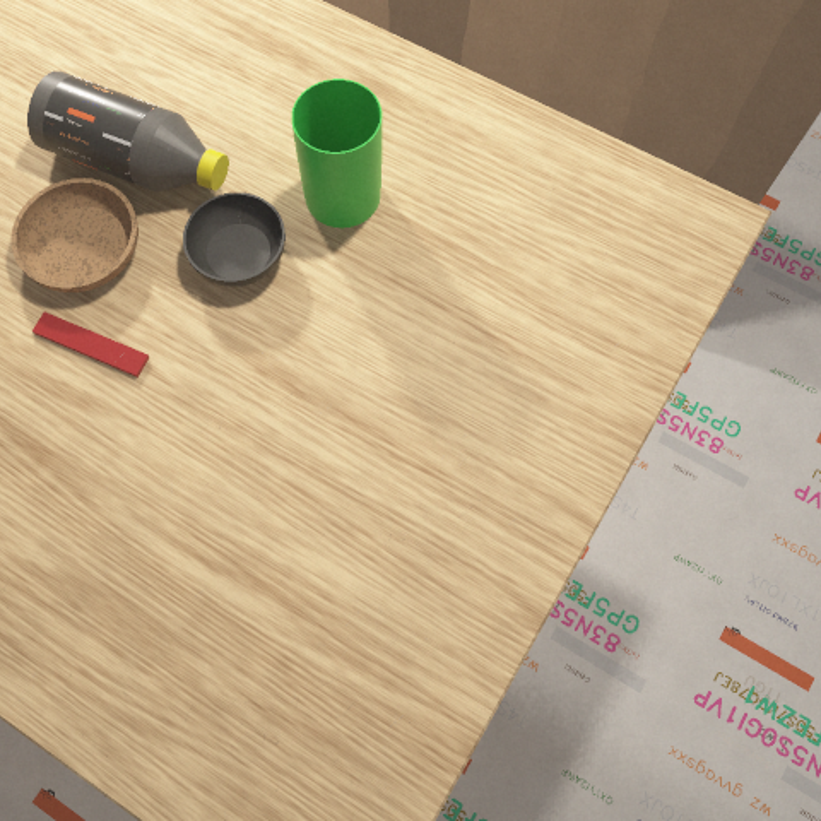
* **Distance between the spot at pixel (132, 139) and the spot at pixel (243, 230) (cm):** 11.1
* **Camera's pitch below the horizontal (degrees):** 69
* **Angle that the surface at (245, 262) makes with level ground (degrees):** 0
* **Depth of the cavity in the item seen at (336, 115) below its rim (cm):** 9.8
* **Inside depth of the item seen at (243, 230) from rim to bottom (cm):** 2.4
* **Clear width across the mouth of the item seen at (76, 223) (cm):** 9.3
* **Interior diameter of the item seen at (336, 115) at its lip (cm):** 6.4
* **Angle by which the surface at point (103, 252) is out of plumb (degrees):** 90
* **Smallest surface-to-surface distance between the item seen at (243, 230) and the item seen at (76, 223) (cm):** 3.9
